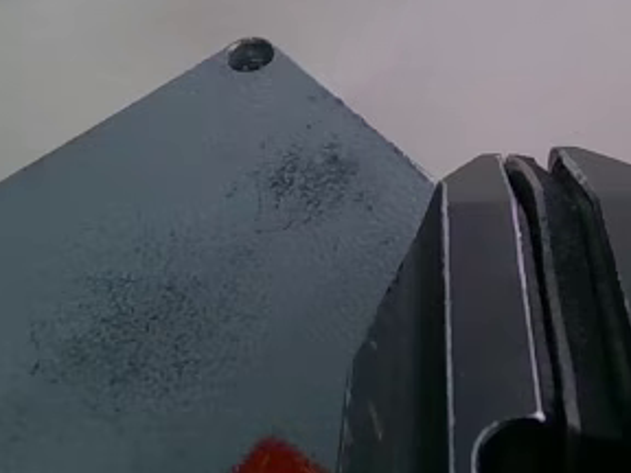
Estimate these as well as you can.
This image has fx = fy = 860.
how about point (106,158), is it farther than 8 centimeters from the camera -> yes
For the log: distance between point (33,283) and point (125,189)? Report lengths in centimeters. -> 1.8 centimeters
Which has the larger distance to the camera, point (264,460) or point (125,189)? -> point (125,189)
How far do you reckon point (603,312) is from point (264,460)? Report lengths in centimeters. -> 5.4 centimeters
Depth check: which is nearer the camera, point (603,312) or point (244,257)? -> point (603,312)
